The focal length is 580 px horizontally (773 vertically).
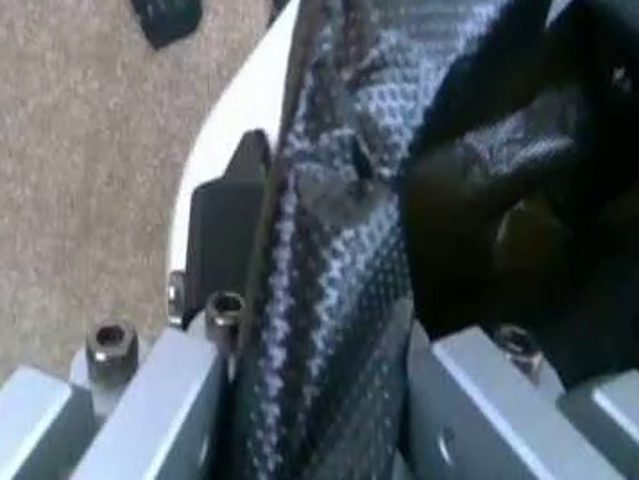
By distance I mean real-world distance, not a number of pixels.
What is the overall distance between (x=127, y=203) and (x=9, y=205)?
0.277 feet

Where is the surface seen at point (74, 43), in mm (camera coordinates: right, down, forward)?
(-187, -112, 412)

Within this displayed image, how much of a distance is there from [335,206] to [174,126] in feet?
1.289

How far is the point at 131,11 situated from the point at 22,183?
13.7 centimetres

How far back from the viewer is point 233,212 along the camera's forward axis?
4.45 inches

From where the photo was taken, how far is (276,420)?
79mm

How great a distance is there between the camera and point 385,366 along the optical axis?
85 millimetres

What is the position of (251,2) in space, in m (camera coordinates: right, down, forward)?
(-0.060, -0.158, 0.502)

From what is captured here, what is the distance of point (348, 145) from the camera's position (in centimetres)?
8.1

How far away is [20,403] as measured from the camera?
73mm

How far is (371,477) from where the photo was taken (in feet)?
0.281

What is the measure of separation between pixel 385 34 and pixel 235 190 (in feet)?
0.144

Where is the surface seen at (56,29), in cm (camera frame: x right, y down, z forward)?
(-19.9, -11.9, 40.6)

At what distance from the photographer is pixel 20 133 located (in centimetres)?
38.5

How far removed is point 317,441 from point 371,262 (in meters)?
0.019

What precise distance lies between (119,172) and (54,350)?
0.109 meters

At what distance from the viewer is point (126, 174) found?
1.386 ft

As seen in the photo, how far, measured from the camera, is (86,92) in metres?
0.414
